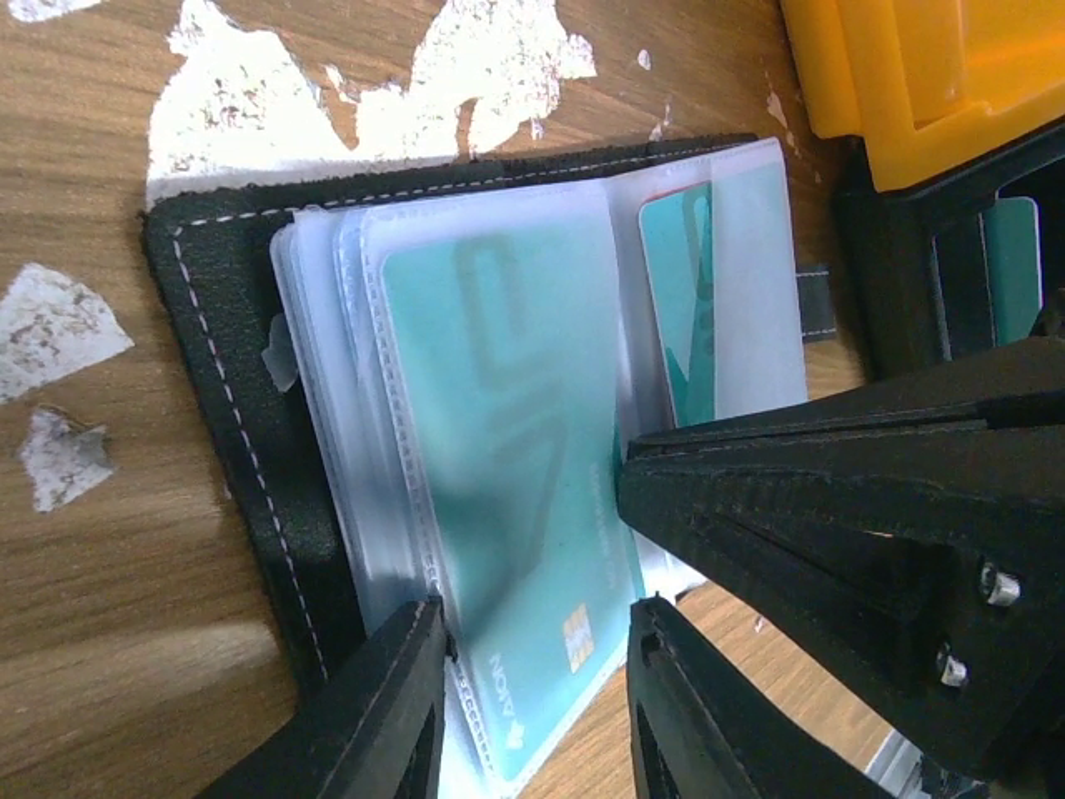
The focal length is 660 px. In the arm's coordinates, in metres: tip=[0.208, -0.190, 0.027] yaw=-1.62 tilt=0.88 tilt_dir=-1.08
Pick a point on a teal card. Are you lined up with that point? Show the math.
Teal card: at (505, 317)
Spot straight below the gripper: (491, 624)
Gap right in the image ≈ 0.003 m
Gap up in the image ≈ 0.047 m
Image right, in the arm's axes = (cos(yaw), sin(yaw)) = (cos(-1.62), sin(-1.62)) = (-0.049, -0.999)
Image up, in the arm's axes = (-sin(yaw), cos(yaw)) = (0.999, -0.049)
Move = gap right × image right + gap up × image up = 0.003 × (-0.049, -0.999) + 0.047 × (0.999, -0.049) = (0.047, -0.005) m
Goal = tip + move = (0.208, -0.190) + (0.047, -0.005) = (0.255, -0.195) m
Distance to move = √(0.047² + (-0.005)²) = 0.047 m
Lined up (within 0.02 m)? 0.047 ≥ 0.02, so no
